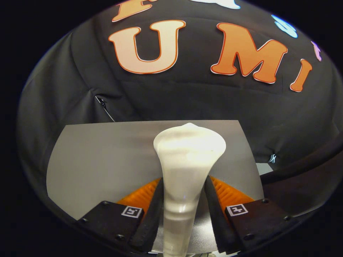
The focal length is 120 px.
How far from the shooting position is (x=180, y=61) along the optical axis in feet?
1.542

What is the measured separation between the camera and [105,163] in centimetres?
19.7

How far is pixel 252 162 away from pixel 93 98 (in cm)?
92.8

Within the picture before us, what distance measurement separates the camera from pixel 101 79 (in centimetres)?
59.0

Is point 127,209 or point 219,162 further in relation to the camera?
point 219,162

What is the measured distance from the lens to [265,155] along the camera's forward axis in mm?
920

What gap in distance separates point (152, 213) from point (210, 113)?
0.692m

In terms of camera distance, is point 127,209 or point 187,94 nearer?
point 127,209

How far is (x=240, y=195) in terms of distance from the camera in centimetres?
7.9

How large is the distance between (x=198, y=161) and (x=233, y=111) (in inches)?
23.53

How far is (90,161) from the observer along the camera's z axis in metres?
0.198

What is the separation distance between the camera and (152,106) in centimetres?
75.5

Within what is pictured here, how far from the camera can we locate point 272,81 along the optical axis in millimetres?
391

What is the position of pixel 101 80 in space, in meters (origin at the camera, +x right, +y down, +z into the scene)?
(-0.465, -0.354, 0.599)

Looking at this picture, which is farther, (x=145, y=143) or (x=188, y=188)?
(x=145, y=143)

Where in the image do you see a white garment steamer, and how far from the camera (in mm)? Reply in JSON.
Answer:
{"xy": [184, 168], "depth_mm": 154}

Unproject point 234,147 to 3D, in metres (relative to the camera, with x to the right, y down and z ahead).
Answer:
(0.126, 0.045, 0.209)

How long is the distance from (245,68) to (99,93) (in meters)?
0.899
